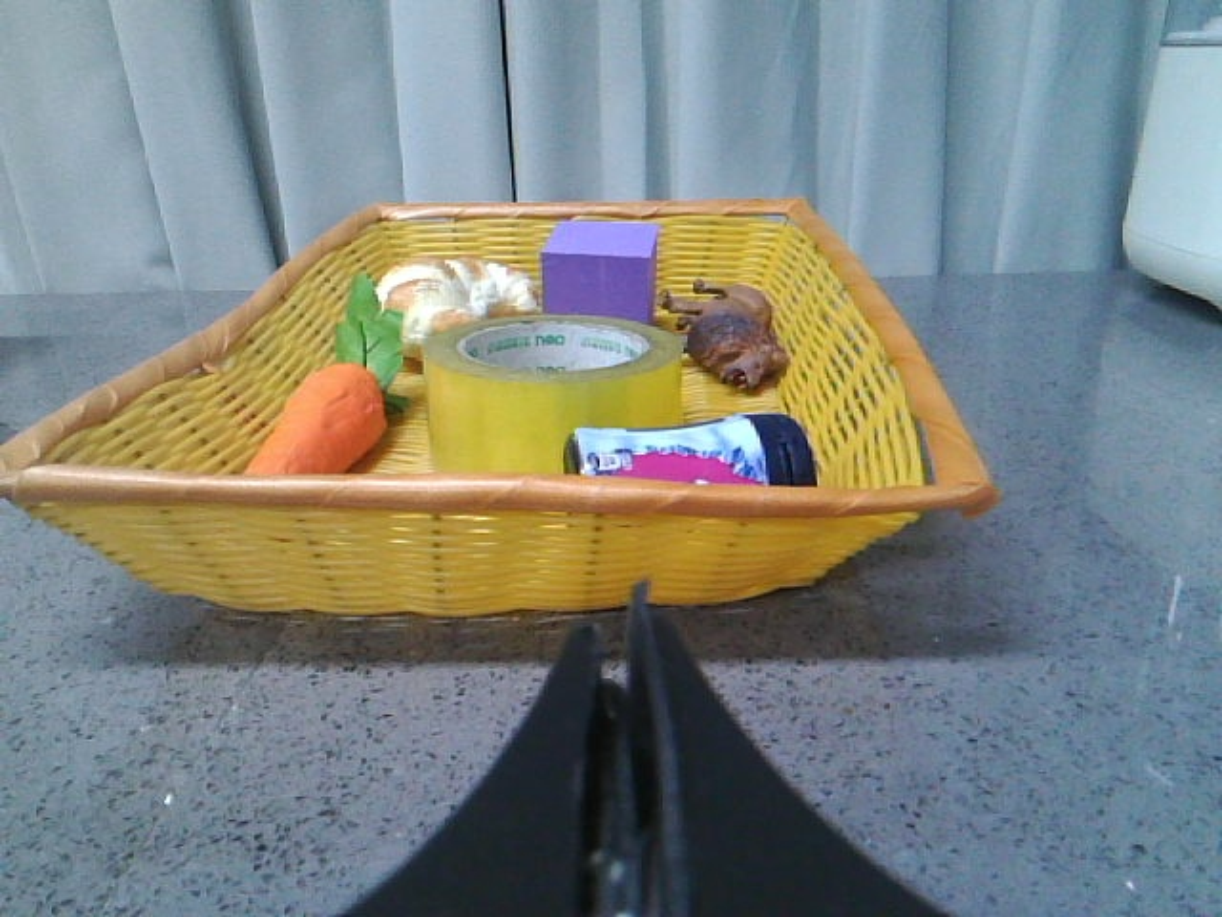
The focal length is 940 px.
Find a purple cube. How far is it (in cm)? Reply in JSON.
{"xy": [602, 268], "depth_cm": 50.6}
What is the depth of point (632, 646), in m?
0.11
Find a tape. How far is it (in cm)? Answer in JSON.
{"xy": [550, 388], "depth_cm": 35.3}
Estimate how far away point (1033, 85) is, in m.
0.70
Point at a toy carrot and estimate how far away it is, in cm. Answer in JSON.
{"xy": [321, 419], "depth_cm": 38.4}
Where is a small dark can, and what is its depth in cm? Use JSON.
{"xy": [697, 453], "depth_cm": 30.4}
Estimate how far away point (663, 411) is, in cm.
38.0
